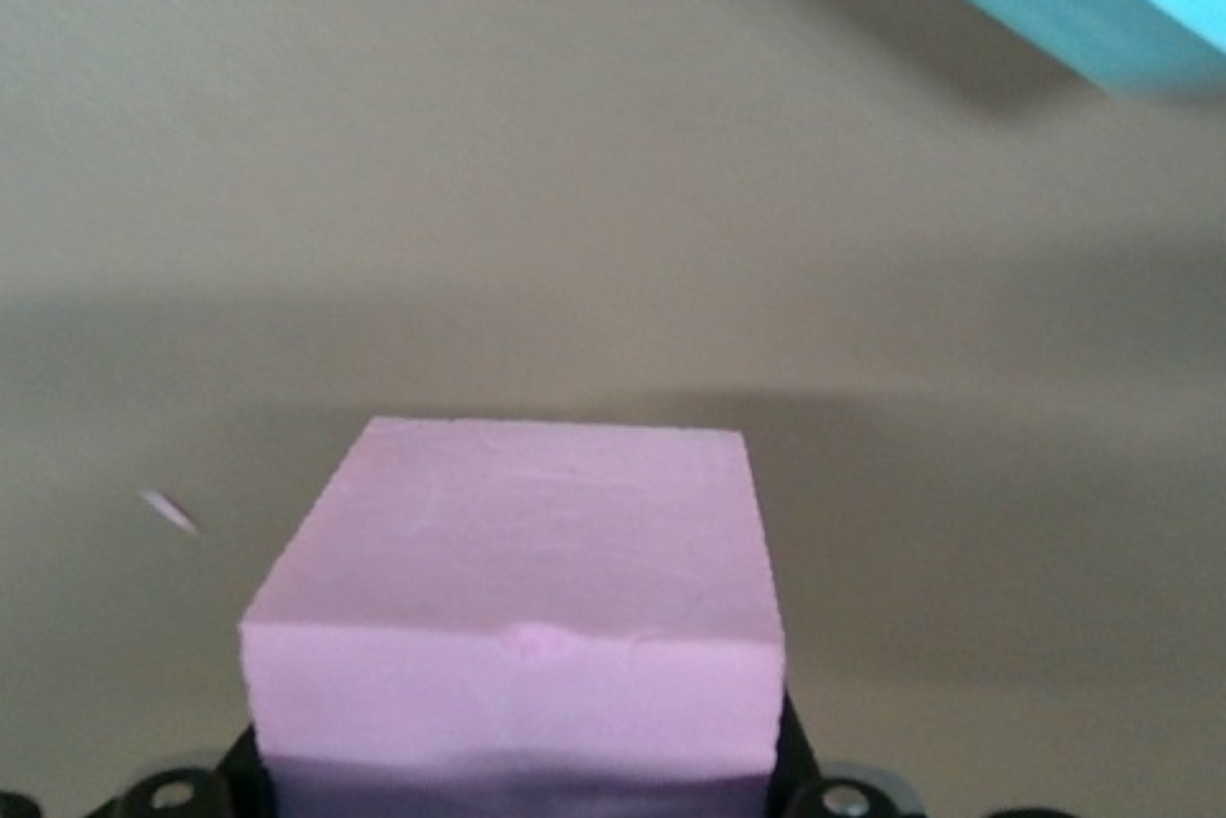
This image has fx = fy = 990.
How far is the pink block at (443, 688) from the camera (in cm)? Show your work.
Physical size: about 6.1 cm
Endpoints: (251, 688), (781, 688)
Size in pixels = 781 - 251 = 530 px
Distance = focal length * physical size / size in pixels = 990 * 6.1 / 530 = 11.4 cm
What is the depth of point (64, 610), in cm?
26.2
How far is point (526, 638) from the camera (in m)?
0.11
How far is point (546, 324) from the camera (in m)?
0.24
